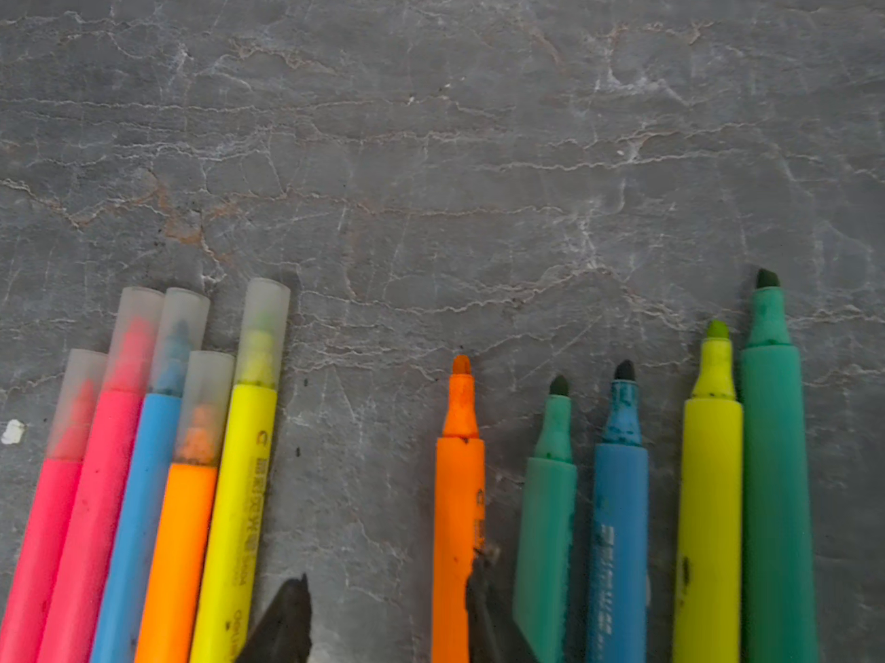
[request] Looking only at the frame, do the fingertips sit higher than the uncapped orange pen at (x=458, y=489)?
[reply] No.
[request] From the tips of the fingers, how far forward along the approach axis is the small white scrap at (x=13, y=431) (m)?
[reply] It's 0.078 m.
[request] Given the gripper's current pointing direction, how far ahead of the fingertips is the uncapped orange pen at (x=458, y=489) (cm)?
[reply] About 4.4 cm, forward only.
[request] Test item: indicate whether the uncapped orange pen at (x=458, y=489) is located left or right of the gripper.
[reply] Right, no doubt.
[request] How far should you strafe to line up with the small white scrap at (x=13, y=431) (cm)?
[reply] Approximately 13.4 cm to the left.
